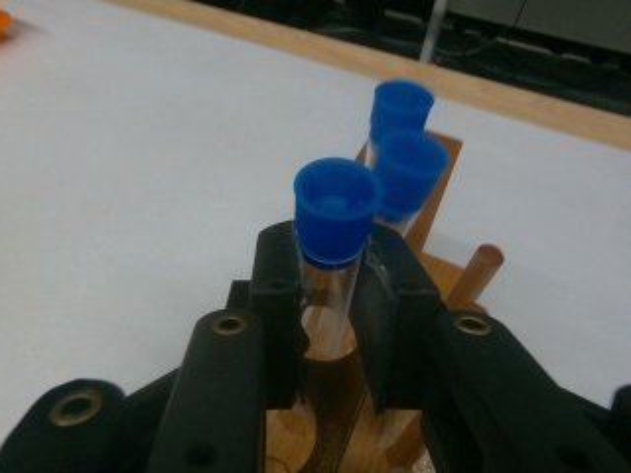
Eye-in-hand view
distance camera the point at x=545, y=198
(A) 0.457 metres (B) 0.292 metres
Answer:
B
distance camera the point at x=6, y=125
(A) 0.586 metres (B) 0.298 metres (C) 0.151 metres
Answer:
B
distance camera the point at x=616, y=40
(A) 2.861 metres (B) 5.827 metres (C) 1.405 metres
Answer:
C
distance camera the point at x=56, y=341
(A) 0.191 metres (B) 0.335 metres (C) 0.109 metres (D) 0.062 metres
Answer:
A
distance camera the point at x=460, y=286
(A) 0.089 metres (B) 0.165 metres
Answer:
B
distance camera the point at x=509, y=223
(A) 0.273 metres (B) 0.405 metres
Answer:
A
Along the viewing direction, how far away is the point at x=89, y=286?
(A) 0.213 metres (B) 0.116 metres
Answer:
A
